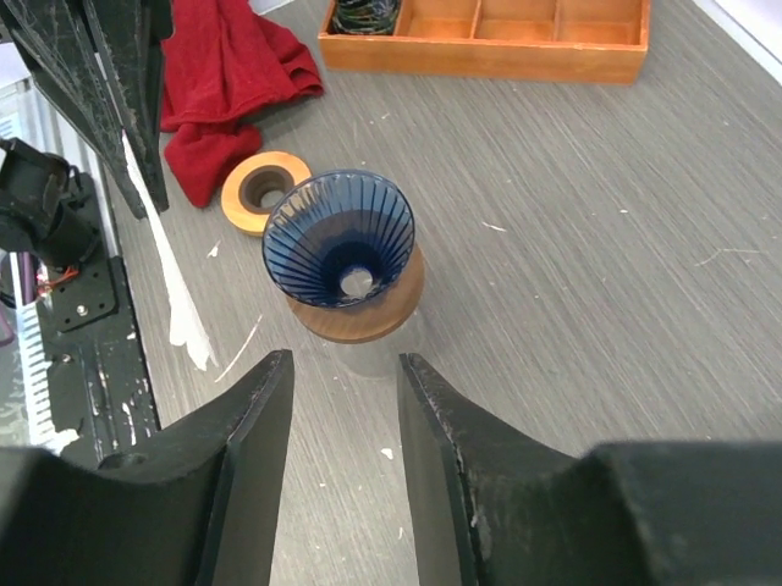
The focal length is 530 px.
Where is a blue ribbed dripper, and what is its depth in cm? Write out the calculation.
Location: (339, 232)
Endpoints: (263, 238), (414, 238)
Apparent span = 414 - 263 = 151 px
True span ≈ 9.5 cm
Distance = focal length * true span / apparent span = 530 * 9.5 / 151 = 33.3 cm
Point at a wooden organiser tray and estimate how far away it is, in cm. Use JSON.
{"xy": [461, 42], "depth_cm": 56.2}
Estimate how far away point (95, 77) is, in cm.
17.7
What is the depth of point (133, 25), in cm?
17.5
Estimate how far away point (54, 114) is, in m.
0.70
